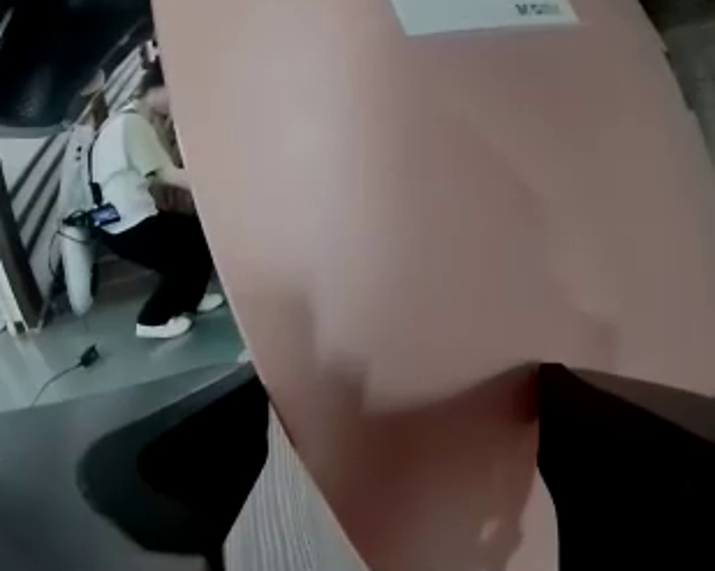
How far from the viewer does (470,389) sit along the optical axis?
88mm

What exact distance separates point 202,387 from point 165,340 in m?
2.09

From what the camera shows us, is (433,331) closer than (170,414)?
No

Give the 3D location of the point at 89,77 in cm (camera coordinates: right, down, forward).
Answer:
(-12.7, -8.6, 12.3)

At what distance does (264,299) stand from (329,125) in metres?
0.04

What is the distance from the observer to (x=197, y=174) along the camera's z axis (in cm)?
7.1

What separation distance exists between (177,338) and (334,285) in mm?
2049

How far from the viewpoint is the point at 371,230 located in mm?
81

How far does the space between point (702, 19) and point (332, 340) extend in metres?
0.35

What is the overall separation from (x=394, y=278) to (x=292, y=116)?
45 mm

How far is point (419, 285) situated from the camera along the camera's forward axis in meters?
0.08

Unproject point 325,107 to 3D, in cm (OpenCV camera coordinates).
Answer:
(-0.9, -4.2, 7.7)

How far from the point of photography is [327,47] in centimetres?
7.6

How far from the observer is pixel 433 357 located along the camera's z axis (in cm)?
8.5

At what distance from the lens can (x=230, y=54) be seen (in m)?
0.07

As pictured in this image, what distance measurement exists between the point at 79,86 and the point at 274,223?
0.14m

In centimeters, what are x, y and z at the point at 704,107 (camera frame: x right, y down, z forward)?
(29.3, -13.3, 18.4)

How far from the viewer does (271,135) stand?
0.245 ft

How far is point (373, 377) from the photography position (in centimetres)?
8.2
